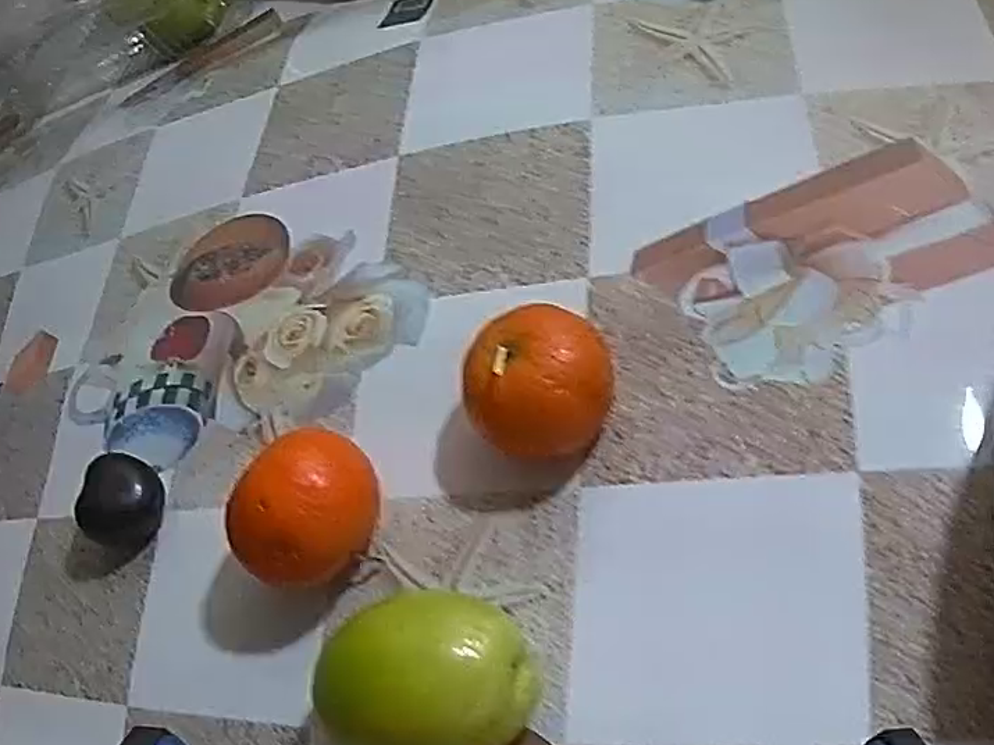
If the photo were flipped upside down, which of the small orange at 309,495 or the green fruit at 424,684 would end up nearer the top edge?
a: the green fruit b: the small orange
a
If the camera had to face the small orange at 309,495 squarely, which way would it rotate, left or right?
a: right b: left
b
